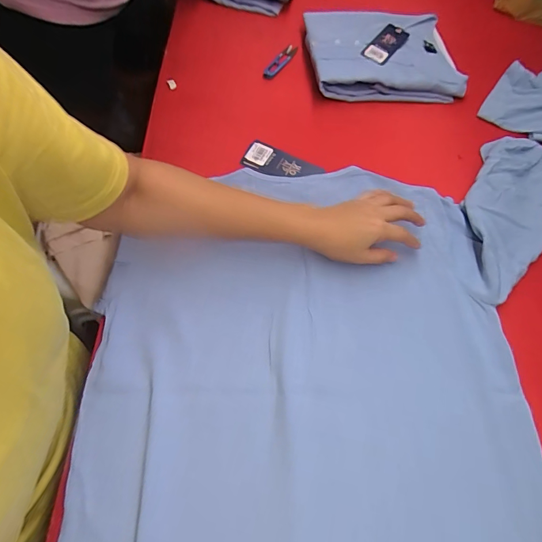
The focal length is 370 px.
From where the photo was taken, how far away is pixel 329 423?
0.400 metres

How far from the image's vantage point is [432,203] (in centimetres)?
51.2

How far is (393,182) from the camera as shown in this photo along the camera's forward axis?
0.528 metres

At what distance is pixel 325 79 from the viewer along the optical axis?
577 millimetres

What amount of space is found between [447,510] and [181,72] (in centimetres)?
70.9

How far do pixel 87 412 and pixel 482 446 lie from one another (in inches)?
16.06

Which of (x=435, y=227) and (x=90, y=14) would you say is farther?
(x=90, y=14)

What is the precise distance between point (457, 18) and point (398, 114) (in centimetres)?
41.0

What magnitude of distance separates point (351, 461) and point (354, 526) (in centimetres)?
5.5

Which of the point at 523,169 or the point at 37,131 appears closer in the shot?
the point at 37,131

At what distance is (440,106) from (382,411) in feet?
1.629

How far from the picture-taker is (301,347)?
16.82 inches

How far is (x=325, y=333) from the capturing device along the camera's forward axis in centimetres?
43.7

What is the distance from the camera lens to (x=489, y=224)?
0.474 meters

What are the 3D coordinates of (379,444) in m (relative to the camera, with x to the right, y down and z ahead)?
(0.113, 0.179, 0.391)

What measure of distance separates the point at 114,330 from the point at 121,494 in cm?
16.2

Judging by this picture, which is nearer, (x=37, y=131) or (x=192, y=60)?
(x=37, y=131)

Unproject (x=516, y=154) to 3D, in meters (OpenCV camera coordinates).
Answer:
(0.365, -0.173, 0.530)

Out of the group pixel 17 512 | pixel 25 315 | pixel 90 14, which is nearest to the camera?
pixel 25 315

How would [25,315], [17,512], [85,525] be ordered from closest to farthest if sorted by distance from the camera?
1. [25,315]
2. [17,512]
3. [85,525]

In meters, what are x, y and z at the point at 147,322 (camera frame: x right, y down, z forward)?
(-0.139, 0.057, 0.431)

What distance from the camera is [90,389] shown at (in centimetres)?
40.8

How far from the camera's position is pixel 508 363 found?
0.418 m
